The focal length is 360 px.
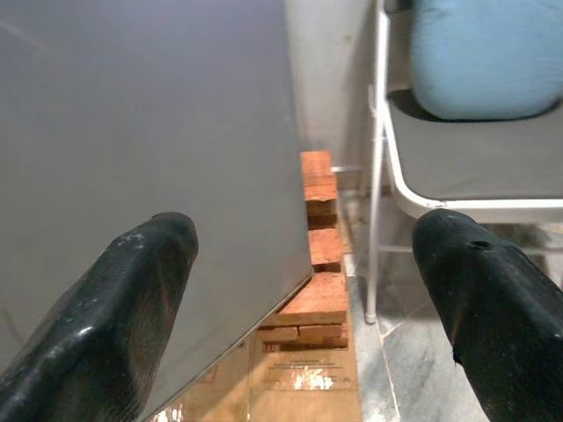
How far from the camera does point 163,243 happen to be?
0.256 feet

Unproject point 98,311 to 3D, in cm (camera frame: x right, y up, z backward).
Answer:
(-3.1, -1.7, -6.0)

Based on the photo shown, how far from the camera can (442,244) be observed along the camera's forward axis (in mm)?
80

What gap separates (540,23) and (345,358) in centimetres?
71.8

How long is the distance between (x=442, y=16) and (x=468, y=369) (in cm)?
65.7

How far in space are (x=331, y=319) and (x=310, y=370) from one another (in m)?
0.167

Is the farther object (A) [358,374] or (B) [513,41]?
(A) [358,374]

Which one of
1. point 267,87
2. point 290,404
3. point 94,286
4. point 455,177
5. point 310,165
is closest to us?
point 94,286

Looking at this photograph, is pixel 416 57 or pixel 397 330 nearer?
pixel 416 57

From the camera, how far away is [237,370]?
32.04 inches

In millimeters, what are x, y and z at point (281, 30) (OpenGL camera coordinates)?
(-3, 206, -405)

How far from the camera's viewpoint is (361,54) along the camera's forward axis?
2.727 ft

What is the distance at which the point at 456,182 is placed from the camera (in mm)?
560

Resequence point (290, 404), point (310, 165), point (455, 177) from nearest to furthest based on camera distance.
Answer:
point (455, 177), point (290, 404), point (310, 165)

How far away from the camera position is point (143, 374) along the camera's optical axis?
0.230ft

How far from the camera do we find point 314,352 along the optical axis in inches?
31.79

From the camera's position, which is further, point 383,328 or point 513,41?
point 383,328

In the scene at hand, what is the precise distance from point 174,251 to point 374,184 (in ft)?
2.275

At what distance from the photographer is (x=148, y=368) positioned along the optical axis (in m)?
0.072

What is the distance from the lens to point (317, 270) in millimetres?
747

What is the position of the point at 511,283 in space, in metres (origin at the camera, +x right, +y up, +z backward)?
(0.042, -0.013, -0.065)

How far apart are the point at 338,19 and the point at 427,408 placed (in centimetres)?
83.8

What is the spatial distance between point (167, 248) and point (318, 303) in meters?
0.643
